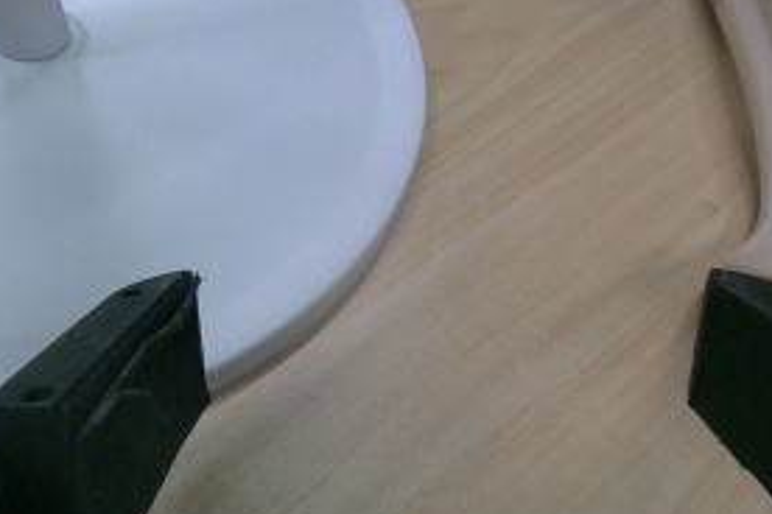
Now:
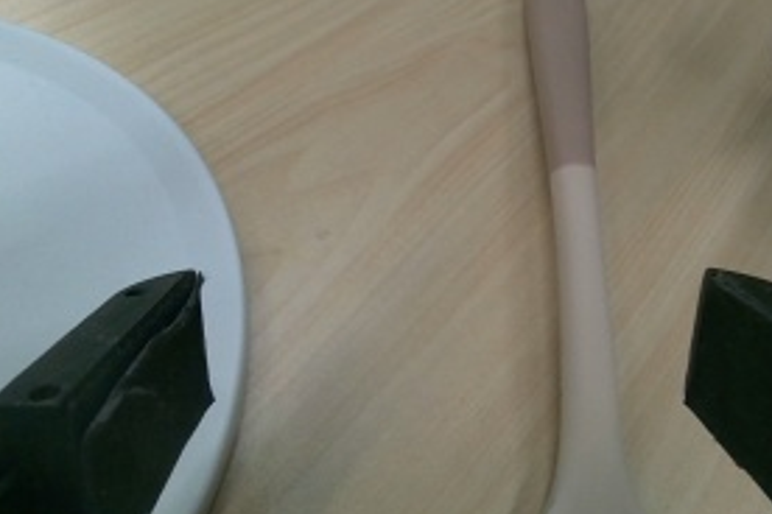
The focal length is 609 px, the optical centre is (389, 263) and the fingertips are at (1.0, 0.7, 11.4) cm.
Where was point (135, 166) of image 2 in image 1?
out of view
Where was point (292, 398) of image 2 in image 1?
[455, 179]
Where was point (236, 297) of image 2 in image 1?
[419, 97]
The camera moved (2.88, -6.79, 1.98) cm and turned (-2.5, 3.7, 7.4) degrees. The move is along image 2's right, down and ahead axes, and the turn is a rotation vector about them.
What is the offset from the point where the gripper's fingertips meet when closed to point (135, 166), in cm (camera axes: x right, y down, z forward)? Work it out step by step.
In image 1: out of view, so can't triangulate
Estimated depth ≈ 16.7 cm
Right of the camera = (x - centre x) · depth / focal length = (135 - 389) · 16.7 / 609 = -7.0 cm
Down from the camera = (y - centre y) · depth / focal length = (166 - 263) · 16.7 / 609 = -2.7 cm
From the fingertips = (right, down, depth) - fingertips = (-7.0, -2.7, 16.7) - (1.0, 0.7, 11.4) = (-8.0, -3.4, 5.3) cm
Between the fingers? no
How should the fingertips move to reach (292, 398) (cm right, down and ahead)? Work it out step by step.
In image 1: (455, 179)
Lens distortion: small
With the camera's turn undone = (455, 179) rotated by (2.5, -3.7, -7.4) degrees = (403, 147)
Shift in y = 147 - 398 = -251 px
Pixels from centre = 147 - 263 = -116 px
Depth = (focal length · move down - pixels from centre · move ahead) / shift = (609 · (-6.79) - (-116) · 1.98) / (-251) = (-4135.11 - (-229.68)) / (-251) = -3905.43 / (-251) = 15.6 cm
Right of the camera = (x - centre x) · depth / focal length = (292 - 389) · 15.6 / 609 = -2.5 cm
Down from the camera = (y - centre y) · depth / focal length = (398 - 263) · 15.6 / 609 = 3.5 cm
From the fingertips = (right, down, depth) - fingertips = (-2.5, 3.5, 15.6) - (1.0, 0.7, 11.4) = (-3.5, 2.8, 4.2) cm
Between the fingers? no
